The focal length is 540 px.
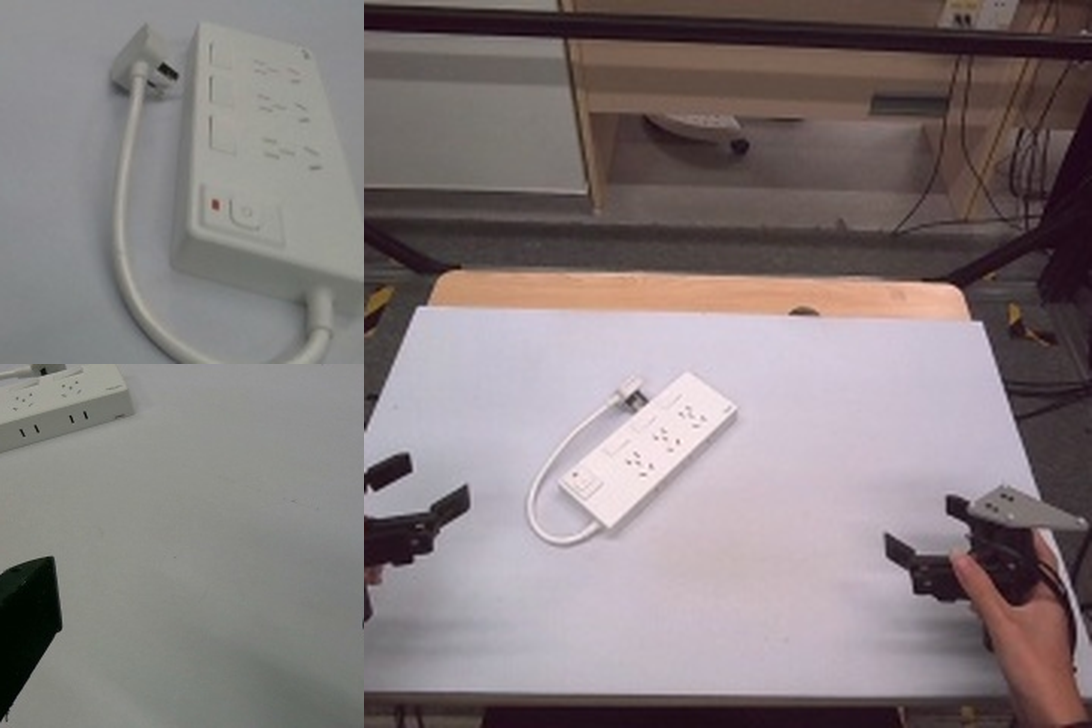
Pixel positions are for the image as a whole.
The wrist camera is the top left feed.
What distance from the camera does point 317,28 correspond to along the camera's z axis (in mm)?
511

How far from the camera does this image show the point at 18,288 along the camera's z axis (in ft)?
0.702

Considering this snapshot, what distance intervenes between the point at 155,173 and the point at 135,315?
0.095m

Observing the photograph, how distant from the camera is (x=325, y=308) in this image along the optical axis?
0.803 feet

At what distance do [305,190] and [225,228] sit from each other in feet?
0.192

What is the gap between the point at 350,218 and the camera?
0.277 meters

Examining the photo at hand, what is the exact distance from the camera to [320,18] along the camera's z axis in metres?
0.530

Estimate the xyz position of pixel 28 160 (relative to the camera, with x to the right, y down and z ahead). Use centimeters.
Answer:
(-7.9, -1.1, 27.0)

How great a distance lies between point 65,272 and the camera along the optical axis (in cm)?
22.7

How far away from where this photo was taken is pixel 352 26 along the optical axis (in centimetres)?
53.7

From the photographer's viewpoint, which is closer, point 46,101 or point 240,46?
point 46,101

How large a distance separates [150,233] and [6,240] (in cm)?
6.9

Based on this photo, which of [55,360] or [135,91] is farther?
[135,91]

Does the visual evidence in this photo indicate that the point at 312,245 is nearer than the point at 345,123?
Yes

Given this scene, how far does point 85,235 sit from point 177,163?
75 millimetres

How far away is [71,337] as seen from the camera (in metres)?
0.207

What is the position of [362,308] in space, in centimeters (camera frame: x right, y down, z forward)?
(8.1, 5.7, 26.9)
